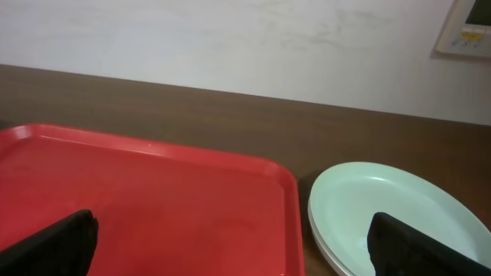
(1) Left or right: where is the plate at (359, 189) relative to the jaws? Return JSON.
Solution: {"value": "right"}
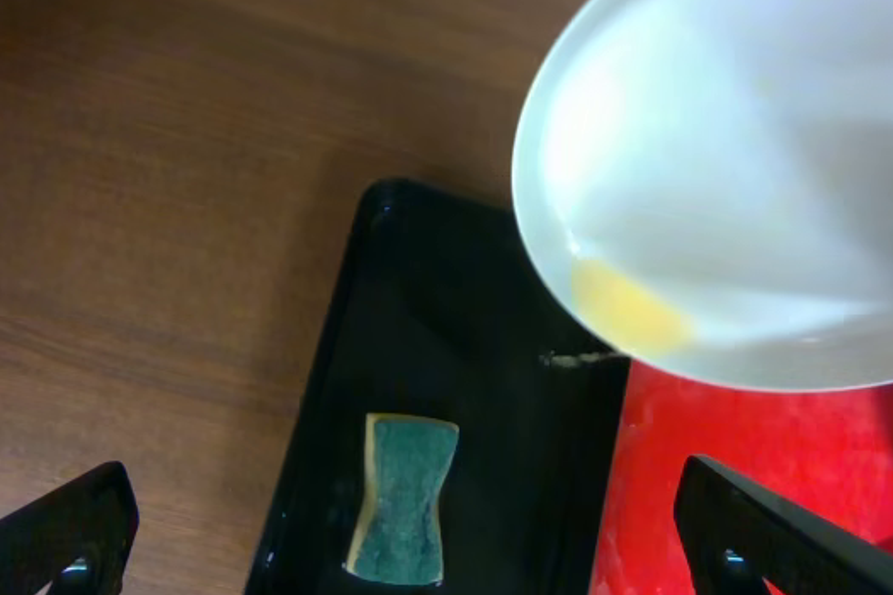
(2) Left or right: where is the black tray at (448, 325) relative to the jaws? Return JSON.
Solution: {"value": "right"}
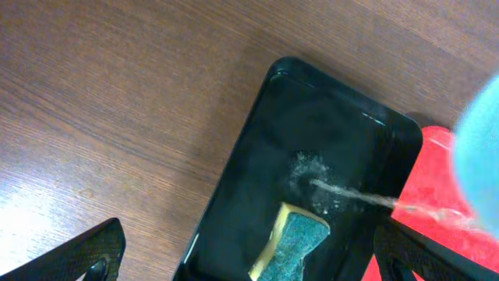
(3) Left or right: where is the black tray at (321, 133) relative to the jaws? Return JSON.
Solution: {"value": "right"}
